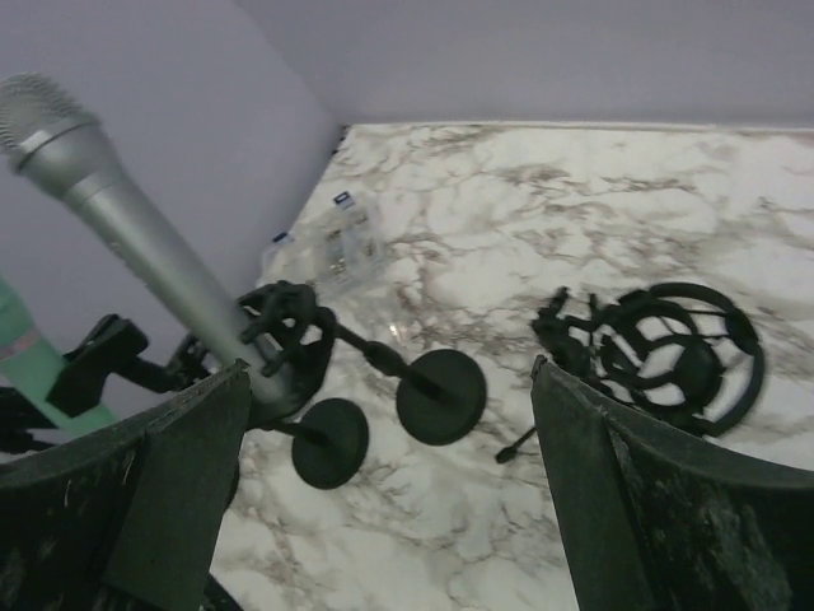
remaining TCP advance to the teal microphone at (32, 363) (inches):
4.2
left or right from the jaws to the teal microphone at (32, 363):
left
